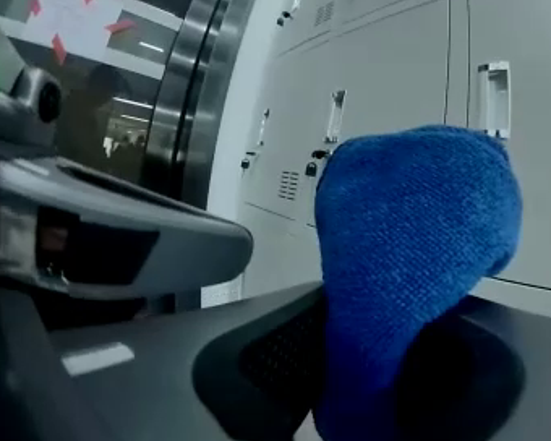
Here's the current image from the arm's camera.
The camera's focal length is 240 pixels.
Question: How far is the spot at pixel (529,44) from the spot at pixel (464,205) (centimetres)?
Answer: 31.3cm

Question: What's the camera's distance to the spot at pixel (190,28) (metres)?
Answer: 0.753m

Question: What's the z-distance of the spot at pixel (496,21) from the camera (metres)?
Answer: 0.159m

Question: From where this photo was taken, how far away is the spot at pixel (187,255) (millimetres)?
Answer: 101mm

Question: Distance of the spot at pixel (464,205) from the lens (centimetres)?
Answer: 5.8cm

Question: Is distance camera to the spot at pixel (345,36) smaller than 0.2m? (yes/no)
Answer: No

